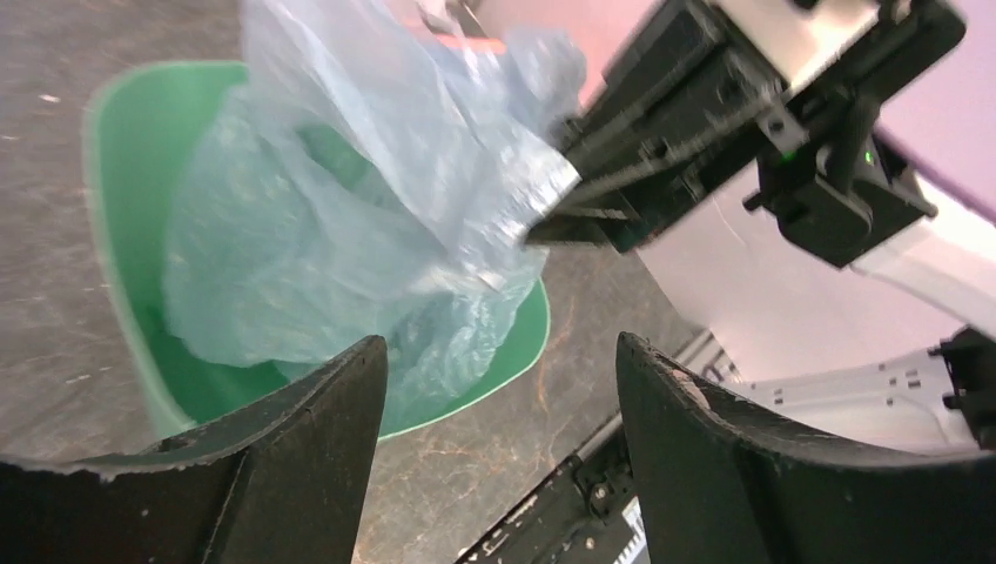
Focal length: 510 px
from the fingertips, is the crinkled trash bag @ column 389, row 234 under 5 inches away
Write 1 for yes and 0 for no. 1
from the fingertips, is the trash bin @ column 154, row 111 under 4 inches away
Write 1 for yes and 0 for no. 0
